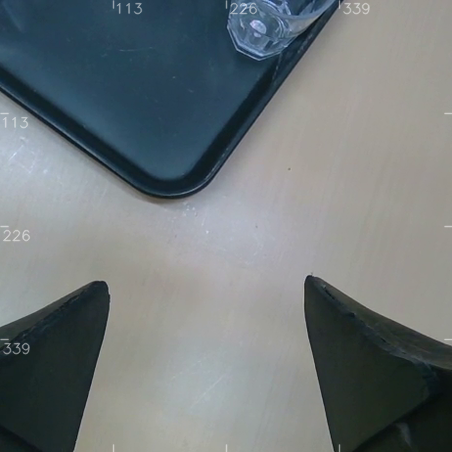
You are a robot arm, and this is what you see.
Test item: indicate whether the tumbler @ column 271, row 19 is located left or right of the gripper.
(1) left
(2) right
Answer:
(2)
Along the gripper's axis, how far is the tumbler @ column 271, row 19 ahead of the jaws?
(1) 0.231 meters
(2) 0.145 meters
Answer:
(1)
